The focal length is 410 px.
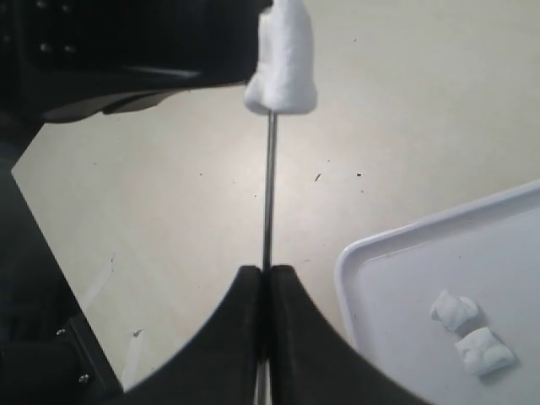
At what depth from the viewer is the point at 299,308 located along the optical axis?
9.1 centimetres

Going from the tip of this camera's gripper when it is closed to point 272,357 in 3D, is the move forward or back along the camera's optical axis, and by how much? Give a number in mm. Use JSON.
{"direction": "back", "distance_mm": 22}

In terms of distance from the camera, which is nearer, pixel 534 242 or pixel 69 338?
pixel 534 242

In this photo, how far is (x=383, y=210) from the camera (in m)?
0.357

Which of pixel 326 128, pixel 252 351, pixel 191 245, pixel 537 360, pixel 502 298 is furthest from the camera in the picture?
pixel 191 245

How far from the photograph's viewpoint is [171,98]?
0.583 meters

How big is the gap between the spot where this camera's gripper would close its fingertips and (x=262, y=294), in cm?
2.0

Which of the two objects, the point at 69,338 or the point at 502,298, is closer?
the point at 502,298

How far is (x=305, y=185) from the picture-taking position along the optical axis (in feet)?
1.342

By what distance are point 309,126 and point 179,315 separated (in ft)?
0.787

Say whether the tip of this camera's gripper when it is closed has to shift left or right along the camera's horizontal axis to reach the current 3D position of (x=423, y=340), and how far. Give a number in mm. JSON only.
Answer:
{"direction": "right", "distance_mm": 113}

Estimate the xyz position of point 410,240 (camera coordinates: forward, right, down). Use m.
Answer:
(0.333, 0.113, 0.045)

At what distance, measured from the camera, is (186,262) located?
458 millimetres

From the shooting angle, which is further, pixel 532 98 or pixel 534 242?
pixel 532 98

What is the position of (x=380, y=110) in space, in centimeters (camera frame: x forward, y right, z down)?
(39.5, 10.5, -7.0)

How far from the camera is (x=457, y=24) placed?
382 millimetres

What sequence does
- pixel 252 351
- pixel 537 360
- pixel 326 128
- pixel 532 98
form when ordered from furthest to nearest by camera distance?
pixel 326 128 → pixel 532 98 → pixel 537 360 → pixel 252 351

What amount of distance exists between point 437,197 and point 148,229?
13.22 inches

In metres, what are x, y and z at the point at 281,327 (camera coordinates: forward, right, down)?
(0.085, 0.003, 0.029)

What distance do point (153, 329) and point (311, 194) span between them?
0.226 m

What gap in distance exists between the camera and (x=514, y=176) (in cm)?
31.2

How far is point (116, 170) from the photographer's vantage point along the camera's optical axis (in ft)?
1.947

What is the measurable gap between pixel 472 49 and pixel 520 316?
224 millimetres

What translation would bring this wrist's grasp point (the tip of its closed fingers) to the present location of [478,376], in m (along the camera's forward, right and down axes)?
(0.158, 0.140, 0.095)

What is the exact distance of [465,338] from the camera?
0.287 m

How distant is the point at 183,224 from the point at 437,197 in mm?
279

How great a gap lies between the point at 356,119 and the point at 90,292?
388mm
